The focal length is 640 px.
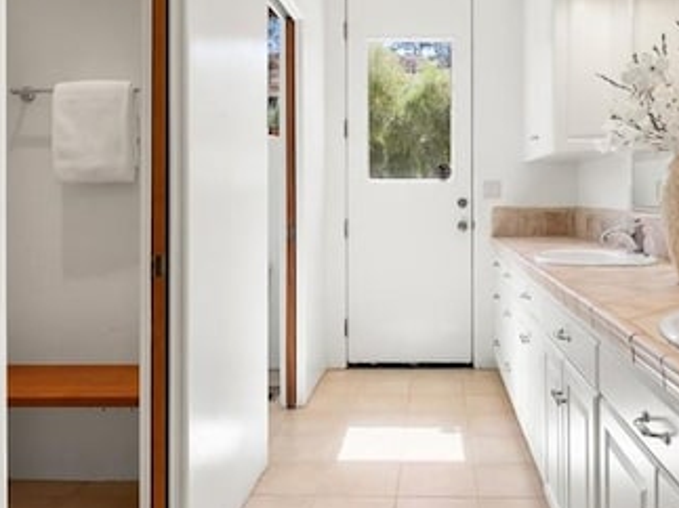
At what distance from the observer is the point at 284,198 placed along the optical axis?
11.2ft

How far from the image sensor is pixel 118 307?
2.63 metres

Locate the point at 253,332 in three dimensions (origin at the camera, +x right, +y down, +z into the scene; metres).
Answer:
(-0.31, 0.28, 2.47)

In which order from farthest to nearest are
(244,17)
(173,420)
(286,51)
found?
(286,51)
(244,17)
(173,420)

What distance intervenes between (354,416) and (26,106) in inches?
78.4

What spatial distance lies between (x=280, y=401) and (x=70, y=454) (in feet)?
3.58

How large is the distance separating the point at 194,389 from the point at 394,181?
7.66ft

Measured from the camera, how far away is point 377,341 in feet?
13.3

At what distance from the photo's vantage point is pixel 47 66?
2.57 m

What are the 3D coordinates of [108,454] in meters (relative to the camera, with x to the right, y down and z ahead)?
(-0.87, 0.76, 2.69)

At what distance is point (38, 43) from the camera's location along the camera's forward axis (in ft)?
8.40

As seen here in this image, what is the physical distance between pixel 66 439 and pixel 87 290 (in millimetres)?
584

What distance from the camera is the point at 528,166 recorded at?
3.79 m

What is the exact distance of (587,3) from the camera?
9.00ft

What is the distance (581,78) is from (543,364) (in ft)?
4.72

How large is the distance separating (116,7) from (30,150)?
2.11 feet

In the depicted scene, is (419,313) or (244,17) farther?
(419,313)

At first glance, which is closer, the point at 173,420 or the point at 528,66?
the point at 173,420

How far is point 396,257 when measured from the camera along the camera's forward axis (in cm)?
400

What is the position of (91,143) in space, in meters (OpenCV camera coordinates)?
(-0.89, -0.41, 2.45)

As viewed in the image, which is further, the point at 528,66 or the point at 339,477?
the point at 528,66

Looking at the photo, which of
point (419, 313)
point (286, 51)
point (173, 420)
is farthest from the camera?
point (419, 313)

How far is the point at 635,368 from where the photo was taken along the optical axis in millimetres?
1113
